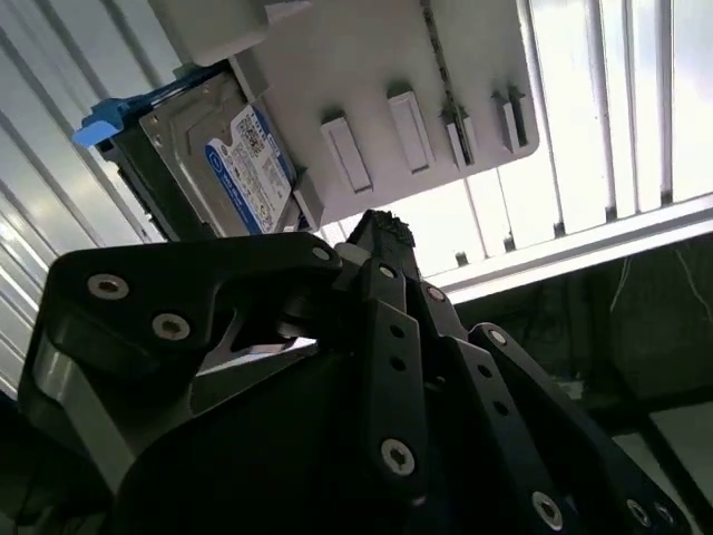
Find the real distance, not the image one, between point <562, 336> and point <467, 317>. [centimeters] A rough figure will do.
From point <562, 336> to point <467, 317> it is 32 centimeters.
From the viewpoint of this shot, is point <627, 461> under 7.1 centimeters away? Return a boolean.
False
Point <250, 344> and point <469, 18>: which of them is farther from the lens?
Between point <250, 344> and point <469, 18>, the more distant from the lens is point <469, 18>.
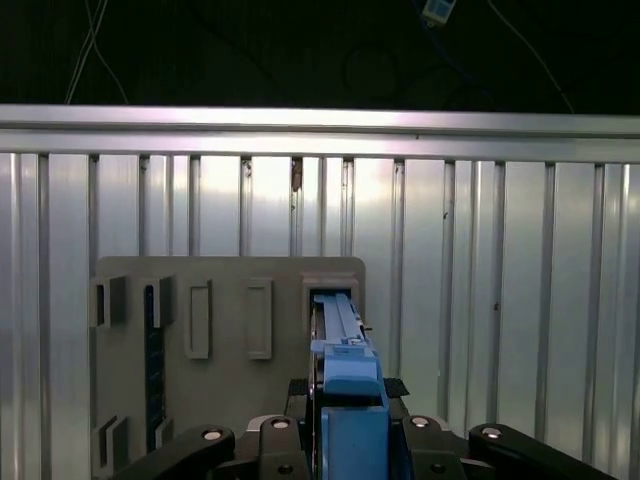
Find the real distance, not the image one, between point <125, 17> and point <316, 45>. [centimeters] A rough figure will do.
From point <125, 17> to point <316, 45> it is 54 centimeters.
From the viewpoint of this shot, is point <634, 266> under 20 centimeters away? Return a boolean.
False
Point <30, 121> and point <125, 17>: which of them is farther from the lens?
Between point <30, 121> and point <125, 17>, the more distant from the lens is point <125, 17>.
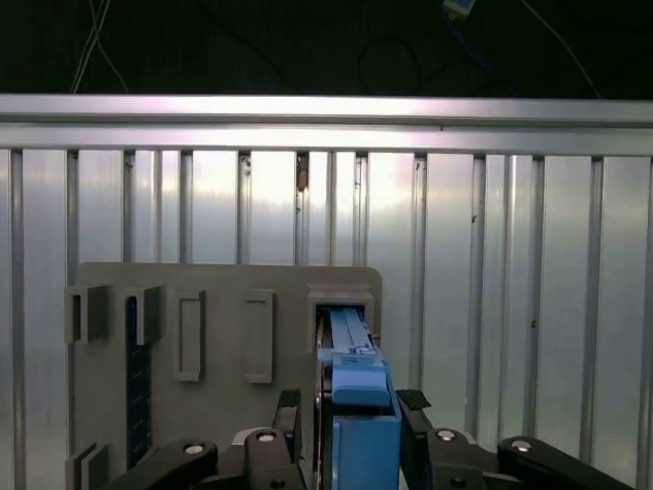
Find the real distance, not the image one, between point <76, 367> and point <398, 450>. [centimeters] A rough figure will do.
From point <76, 367> to point <398, 450> it is 25 centimeters.
From the viewpoint of this shot, is point <517, 196> under 17 centimeters away? Return a boolean.
False
Point <554, 52> and point <76, 367>: which of them is farther from the lens?
Between point <554, 52> and point <76, 367>, the more distant from the lens is point <554, 52>.
